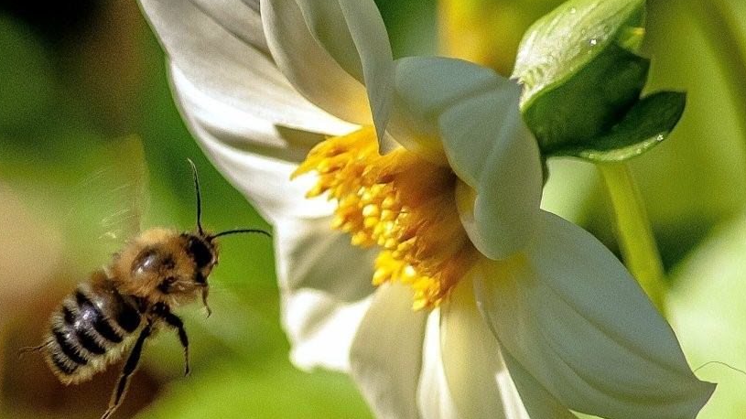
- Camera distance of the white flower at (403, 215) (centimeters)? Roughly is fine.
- That's 13 cm.
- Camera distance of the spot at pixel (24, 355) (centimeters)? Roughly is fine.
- That's 27 cm.
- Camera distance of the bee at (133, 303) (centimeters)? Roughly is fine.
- That's 16 cm.
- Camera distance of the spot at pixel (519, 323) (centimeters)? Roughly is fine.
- That's 13 cm.
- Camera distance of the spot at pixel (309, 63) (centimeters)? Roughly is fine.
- That's 13 cm.
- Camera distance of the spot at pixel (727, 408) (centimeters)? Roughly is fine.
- That's 19 cm.
